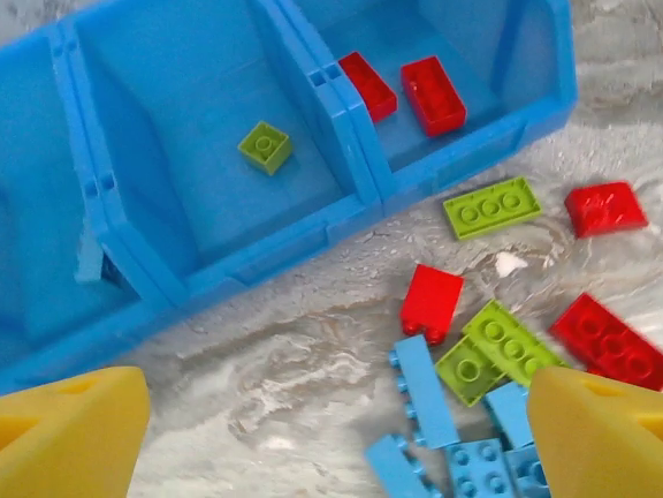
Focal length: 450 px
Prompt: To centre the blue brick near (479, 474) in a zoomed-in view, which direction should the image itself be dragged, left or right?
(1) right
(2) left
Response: (2)

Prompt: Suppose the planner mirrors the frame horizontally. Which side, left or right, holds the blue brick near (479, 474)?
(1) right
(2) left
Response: (2)

